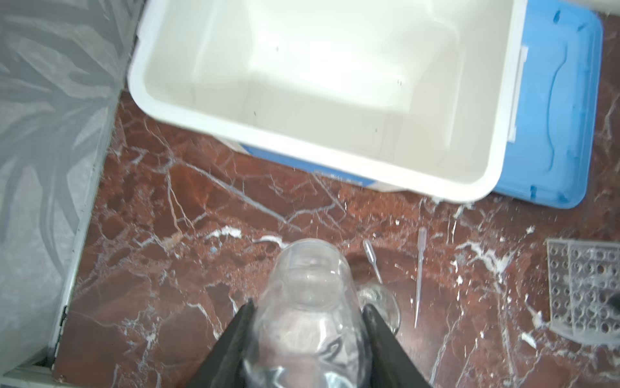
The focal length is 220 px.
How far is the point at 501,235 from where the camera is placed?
353 mm

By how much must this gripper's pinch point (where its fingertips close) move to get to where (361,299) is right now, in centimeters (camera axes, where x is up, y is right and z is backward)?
(-9.7, 7.9, -23.0)

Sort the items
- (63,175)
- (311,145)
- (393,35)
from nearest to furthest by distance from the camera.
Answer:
(311,145)
(393,35)
(63,175)

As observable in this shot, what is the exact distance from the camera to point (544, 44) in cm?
38.2

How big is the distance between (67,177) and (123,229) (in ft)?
0.440

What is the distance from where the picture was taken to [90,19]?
359 millimetres

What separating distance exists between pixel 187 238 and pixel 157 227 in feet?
0.168

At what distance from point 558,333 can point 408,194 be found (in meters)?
0.300

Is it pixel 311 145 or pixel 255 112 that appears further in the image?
pixel 255 112

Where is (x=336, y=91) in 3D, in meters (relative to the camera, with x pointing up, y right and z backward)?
(0.160, 0.047, -0.367)

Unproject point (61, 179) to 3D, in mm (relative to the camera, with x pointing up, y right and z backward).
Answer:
(21, -399, -351)

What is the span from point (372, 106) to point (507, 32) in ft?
0.609

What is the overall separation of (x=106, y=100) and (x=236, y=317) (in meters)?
0.516

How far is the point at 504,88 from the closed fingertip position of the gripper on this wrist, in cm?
23.9

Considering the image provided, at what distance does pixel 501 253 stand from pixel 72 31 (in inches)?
29.61

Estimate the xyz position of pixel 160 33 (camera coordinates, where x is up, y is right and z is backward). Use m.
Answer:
(0.133, -0.133, -0.194)

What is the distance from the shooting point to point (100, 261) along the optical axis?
334 millimetres

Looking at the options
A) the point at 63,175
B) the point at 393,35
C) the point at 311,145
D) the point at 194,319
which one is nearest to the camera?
the point at 311,145

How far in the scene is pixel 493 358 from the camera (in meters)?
0.333

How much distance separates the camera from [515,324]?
0.339 metres

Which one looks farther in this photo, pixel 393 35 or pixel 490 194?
pixel 490 194

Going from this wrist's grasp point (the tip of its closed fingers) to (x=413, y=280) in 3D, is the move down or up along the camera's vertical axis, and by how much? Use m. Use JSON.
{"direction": "down", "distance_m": 0.077}

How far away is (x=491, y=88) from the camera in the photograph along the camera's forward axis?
0.646 feet

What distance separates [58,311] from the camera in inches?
13.91

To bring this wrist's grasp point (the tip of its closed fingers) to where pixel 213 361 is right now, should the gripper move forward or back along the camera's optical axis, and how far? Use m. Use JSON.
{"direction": "back", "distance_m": 0.030}

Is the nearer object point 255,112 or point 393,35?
point 393,35

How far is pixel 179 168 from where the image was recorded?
1.153 feet
